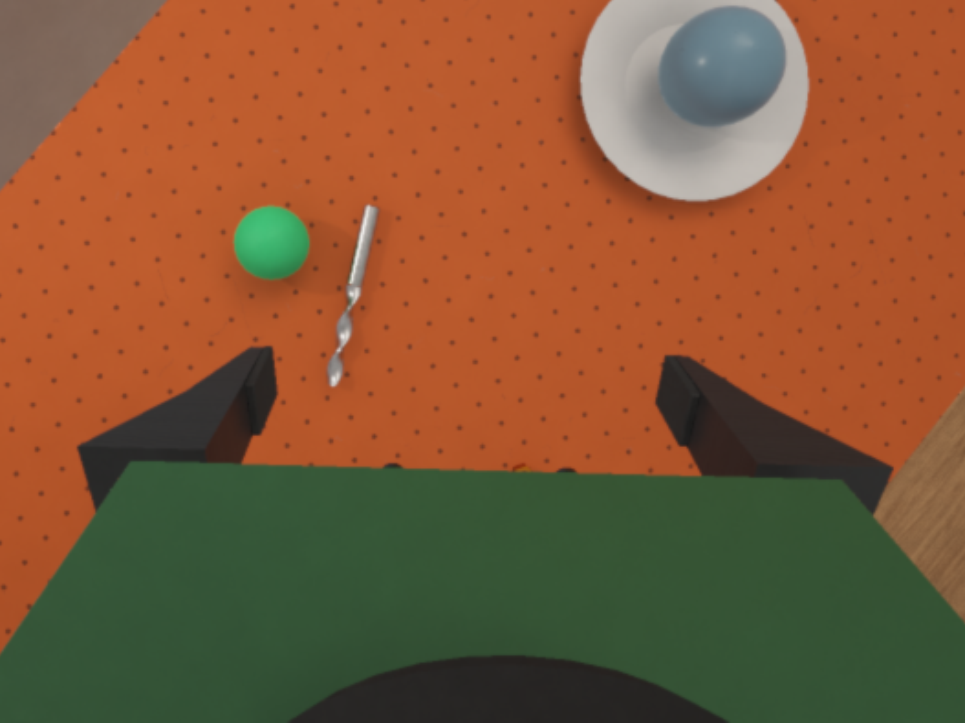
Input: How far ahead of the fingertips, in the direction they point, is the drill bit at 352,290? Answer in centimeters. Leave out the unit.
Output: 19
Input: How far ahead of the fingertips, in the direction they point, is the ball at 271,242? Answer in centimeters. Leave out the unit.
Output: 16
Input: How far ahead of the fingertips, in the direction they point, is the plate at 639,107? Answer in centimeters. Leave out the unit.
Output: 25
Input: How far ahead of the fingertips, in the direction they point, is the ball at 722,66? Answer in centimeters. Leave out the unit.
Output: 20
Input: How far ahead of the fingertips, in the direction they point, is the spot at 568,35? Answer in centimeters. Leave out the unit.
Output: 27
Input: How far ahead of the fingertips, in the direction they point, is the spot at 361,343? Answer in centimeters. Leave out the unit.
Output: 18
